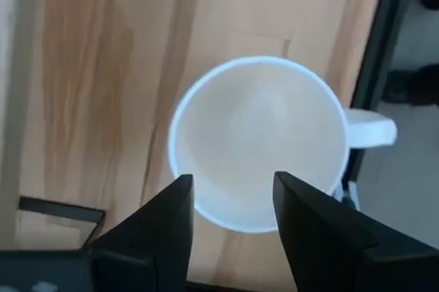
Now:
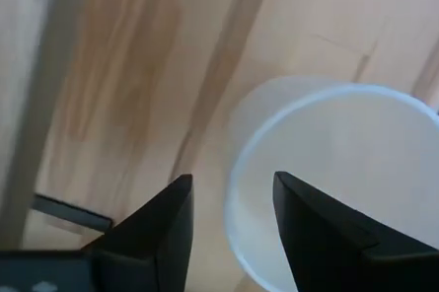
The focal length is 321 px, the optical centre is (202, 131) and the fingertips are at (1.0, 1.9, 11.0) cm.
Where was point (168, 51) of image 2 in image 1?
[127, 62]
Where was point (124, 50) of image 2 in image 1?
[92, 68]
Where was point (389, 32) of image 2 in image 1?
[301, 19]
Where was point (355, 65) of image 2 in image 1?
[280, 49]
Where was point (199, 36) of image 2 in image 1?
[151, 45]
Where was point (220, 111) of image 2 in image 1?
[177, 105]
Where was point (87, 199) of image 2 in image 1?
[79, 197]
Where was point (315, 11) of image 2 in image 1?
[239, 11]
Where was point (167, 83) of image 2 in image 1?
[131, 89]
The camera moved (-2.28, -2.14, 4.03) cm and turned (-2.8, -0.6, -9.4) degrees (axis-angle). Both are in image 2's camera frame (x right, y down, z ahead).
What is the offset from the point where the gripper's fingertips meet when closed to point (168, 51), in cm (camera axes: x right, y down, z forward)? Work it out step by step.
In image 1: (127, 62)
Lens distortion: small
Without the rotation = (127, 62) rotated by (2.8, 0.6, 9.4) degrees = (143, 34)
Parallax in x = 143 - 168 = -25 px
Pixels from centre = 143 - 202 = -59 px
Depth = (focal length * move right - pixels from centre * move ahead) / parallax = (321 * (-2.28) - (-59) * 4.03) / (-25) = (-731.88 - (-237.77)) / (-25) = -494.11 / (-25) = 19.8 cm
Right of the camera = (x - centre x) * depth / focal length = (168 - 202) * 19.8 / 321 = -2.1 cm
Down from the camera = (y - centre y) * depth / focal length = (51 - 131) * 19.8 / 321 = -4.9 cm
From the fingertips = (right, down, depth) - fingertips = (-2.1, -4.9, 19.8) - (1.0, 1.9, 11.0) = (-3.1, -6.8, 8.8) cm
Would closing now pinch that exact spot? no
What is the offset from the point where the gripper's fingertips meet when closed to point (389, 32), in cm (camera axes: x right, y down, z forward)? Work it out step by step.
In image 1: (301, 19)
Lens distortion: small
Without the rotation = (301, 19) rotated by (2.8, 0.6, 9.4) degrees = (325, 19)
Parallax in x = 325 - 389 = -64 px
Pixels from centre = 325 - 202 = 123 px
Depth = (focal length * move right - pixels from centre * move ahead) / parallax = (321 * (-2.28) - 123 * 4.03) / (-64) = (-731.88 - 495.69) / (-64) = -1227.57 / (-64) = 19.2 cm
Right of the camera = (x - centre x) * depth / focal length = (389 - 202) * 19.2 / 321 = 11.2 cm
Down from the camera = (y - centre y) * depth / focal length = (32 - 131) * 19.2 / 321 = -5.9 cm
From the fingertips = (right, down, depth) - fingertips = (11.2, -5.9, 19.2) - (1.0, 1.9, 11.0) = (10.2, -7.8, 8.2) cm
Would closing now pinch that exact spot? no
